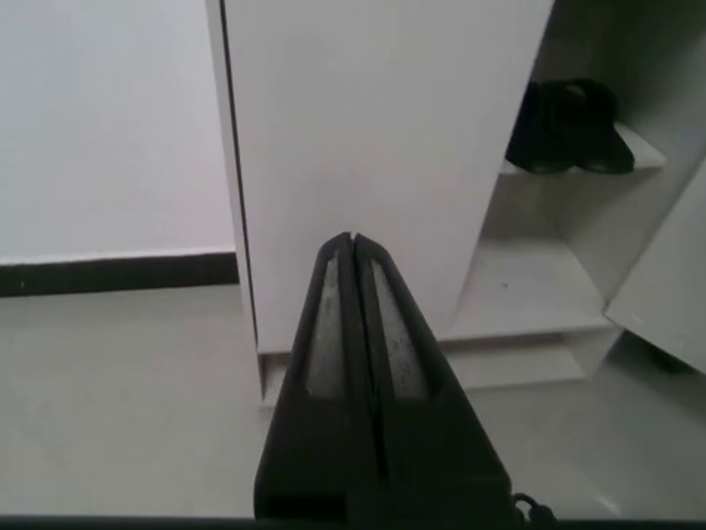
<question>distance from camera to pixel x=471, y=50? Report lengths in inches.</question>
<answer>14.7 inches.</answer>
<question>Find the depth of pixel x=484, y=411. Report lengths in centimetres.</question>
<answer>71.2 centimetres.</answer>
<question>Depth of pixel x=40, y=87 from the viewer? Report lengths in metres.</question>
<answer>0.577 metres.</answer>
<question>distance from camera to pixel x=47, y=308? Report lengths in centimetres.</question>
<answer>76.9 centimetres.</answer>
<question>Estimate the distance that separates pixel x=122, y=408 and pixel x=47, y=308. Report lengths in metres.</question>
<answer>0.253 metres.</answer>
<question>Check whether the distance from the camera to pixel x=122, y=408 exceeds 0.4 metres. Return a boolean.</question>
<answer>True</answer>
